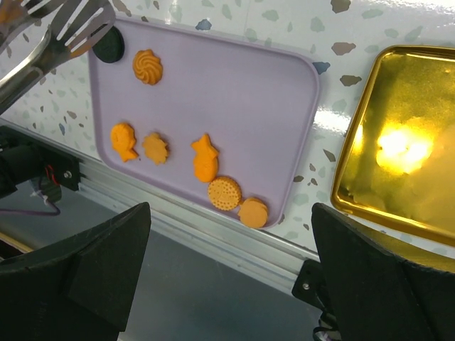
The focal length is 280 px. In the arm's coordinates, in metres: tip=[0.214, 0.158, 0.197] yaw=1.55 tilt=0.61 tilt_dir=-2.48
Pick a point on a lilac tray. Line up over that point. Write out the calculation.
Lilac tray: at (249, 95)
Where the gripper would land: (301, 127)
Gap right in the picture ≈ -0.062 m
Gap up in the picture ≈ 0.031 m
Picture right, in the arm's axes = (cos(yaw), sin(yaw)) = (cos(1.55), sin(1.55)) = (0.021, 1.000)
Picture up, in the arm's axes = (-sin(yaw), cos(yaw)) = (-1.000, 0.021)
Move = gap right * picture right + gap up * picture up = -0.062 * (0.021, 1.000) + 0.031 * (-1.000, 0.021) = (-0.032, -0.061) m
Goal = tip + move = (0.214, 0.158) + (-0.032, -0.061) = (0.182, 0.097) m
Length of the move = sqrt((-0.032)^2 + (-0.061)^2) = 0.069 m
Lined up before the move (within 0.02 m)? 0.069 >= 0.02, so no
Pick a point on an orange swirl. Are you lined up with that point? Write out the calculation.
Orange swirl: at (147, 67)
Where the gripper would land: (301, 127)
Gap right in the picture ≈ -0.190 m
Gap up in the picture ≈ 0.059 m
Picture right, in the arm's axes = (cos(yaw), sin(yaw)) = (cos(1.55), sin(1.55)) = (0.021, 1.000)
Picture up, in the arm's axes = (-sin(yaw), cos(yaw)) = (-1.000, 0.021)
Move = gap right * picture right + gap up * picture up = -0.190 * (0.021, 1.000) + 0.059 * (-1.000, 0.021) = (-0.063, -0.189) m
Goal = tip + move = (0.214, 0.158) + (-0.063, -0.189) = (0.151, -0.031) m
Length of the move = sqrt((-0.063)^2 + (-0.189)^2) = 0.199 m
Lined up (within 0.02 m)? 0.199 >= 0.02, so no
